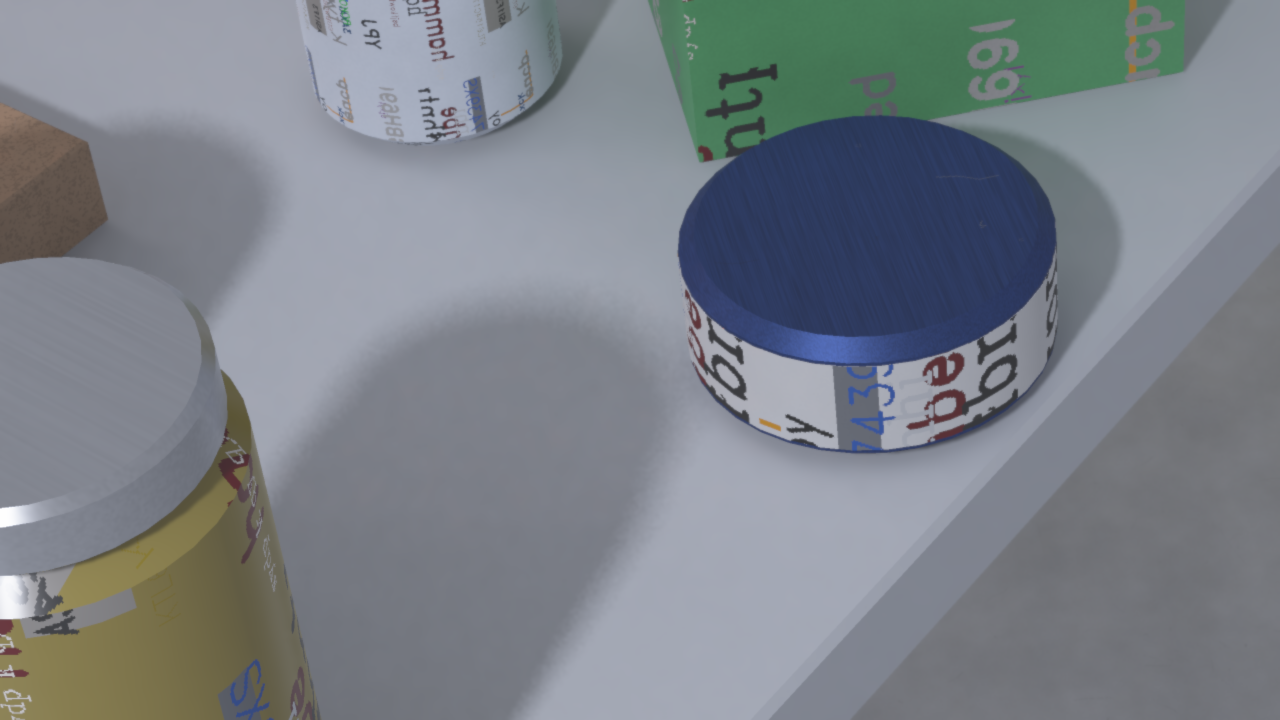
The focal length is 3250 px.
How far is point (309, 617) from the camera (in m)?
0.701
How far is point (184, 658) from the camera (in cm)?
54.3
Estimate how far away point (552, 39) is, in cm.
81.9
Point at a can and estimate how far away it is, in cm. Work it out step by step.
Position in the image: (869, 284)
Endpoints: (682, 292), (1056, 276)
Apparent size = √((1056 − 682)² + (292 − 276)²) = 374 px
Real size ≈ 8.3 cm
Distance from the camera = focal length × real size / apparent size = 3250 × 8.3 / 374 = 72.1 cm
